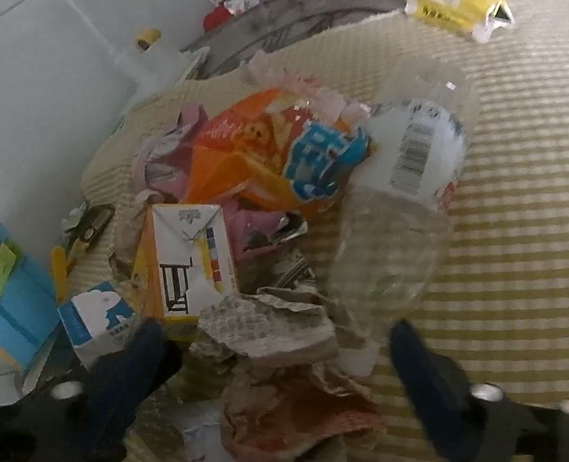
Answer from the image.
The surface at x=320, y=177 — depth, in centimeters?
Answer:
Around 17.1 centimeters.
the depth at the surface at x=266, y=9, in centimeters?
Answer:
58.3 centimeters.
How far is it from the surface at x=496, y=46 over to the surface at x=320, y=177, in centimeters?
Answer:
21.6 centimeters
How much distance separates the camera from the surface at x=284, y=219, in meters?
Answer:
Around 0.188 meters.
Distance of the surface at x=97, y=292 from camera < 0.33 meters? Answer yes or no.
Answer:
yes
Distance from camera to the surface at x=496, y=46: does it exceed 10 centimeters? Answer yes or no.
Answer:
yes
